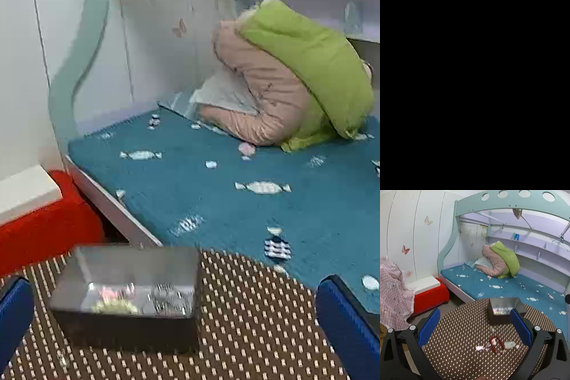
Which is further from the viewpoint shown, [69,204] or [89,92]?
[89,92]

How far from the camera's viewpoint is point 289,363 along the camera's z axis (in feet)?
0.987

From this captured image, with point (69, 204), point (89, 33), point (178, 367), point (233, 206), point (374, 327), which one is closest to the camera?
point (374, 327)

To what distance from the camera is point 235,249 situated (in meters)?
0.861

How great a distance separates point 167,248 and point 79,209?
102.6 centimetres

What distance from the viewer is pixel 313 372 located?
28.8 centimetres

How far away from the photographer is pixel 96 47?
143.0 cm

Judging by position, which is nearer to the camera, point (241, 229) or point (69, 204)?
point (241, 229)

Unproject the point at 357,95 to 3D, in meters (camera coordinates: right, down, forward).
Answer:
(0.632, -0.351, 1.181)

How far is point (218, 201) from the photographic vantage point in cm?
105.4

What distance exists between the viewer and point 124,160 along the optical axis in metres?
1.327

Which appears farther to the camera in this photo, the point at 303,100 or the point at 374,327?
the point at 303,100

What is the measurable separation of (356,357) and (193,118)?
1.577 m

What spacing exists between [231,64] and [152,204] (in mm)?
691

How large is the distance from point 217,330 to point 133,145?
1160 mm

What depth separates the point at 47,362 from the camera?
32.1cm

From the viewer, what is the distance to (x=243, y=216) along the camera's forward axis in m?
0.974

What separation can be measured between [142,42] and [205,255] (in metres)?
1.396

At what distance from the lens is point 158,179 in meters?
1.190

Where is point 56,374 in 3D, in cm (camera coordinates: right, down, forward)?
(-13.5, 19.2, 30.8)

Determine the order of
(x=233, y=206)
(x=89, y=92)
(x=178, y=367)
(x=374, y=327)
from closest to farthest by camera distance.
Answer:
(x=374, y=327) → (x=178, y=367) → (x=233, y=206) → (x=89, y=92)

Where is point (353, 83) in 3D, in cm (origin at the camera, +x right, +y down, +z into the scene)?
(61.9, -39.3, 117.4)

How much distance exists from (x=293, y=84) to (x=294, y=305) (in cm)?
98.5
